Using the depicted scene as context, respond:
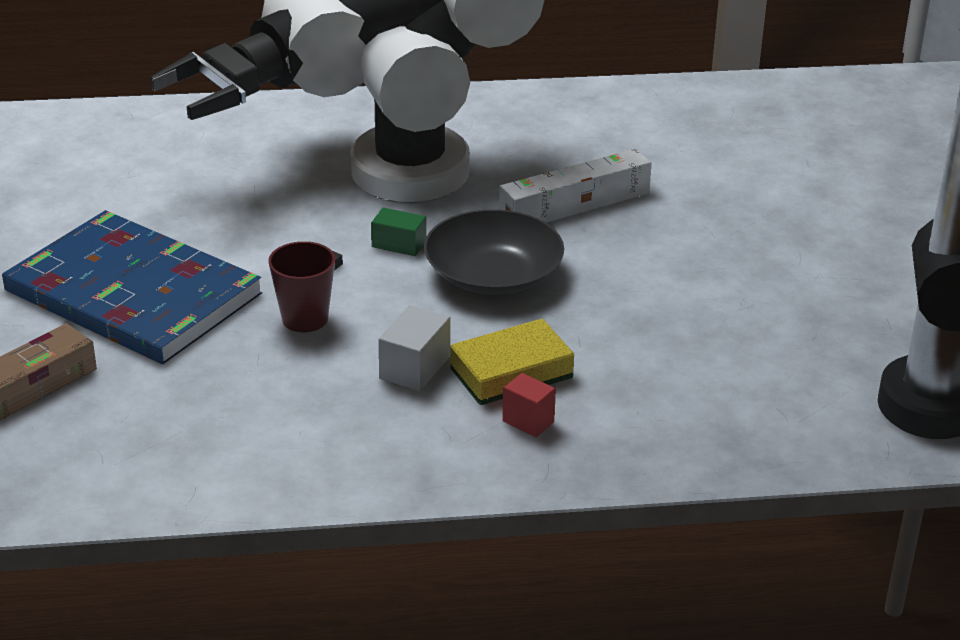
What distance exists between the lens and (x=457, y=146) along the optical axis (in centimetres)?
217.0

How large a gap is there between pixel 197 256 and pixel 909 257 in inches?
31.62

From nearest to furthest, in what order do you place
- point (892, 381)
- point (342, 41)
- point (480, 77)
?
point (892, 381), point (342, 41), point (480, 77)

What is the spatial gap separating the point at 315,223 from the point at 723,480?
2.027 feet

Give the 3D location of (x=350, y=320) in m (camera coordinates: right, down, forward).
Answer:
(-0.139, 0.001, 1.936)

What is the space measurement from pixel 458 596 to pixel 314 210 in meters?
0.940

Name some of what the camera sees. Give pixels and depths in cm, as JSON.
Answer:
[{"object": "block", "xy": [398, 231], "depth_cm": 202.6}, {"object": "cup", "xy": [303, 284], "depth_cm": 187.0}]

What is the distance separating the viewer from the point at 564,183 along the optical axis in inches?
82.13

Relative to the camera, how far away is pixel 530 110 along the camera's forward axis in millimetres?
2316

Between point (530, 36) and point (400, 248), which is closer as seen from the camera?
point (400, 248)

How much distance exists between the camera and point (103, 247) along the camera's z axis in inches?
78.99

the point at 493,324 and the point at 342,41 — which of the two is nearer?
the point at 493,324

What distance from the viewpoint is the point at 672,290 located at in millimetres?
1990

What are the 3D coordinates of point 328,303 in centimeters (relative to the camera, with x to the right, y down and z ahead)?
(-16.1, -1.8, 191.5)

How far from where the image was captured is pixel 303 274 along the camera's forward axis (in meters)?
1.936

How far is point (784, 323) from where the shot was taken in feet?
6.372

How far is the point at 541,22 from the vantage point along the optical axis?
14.732 ft

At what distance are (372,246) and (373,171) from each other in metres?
0.116
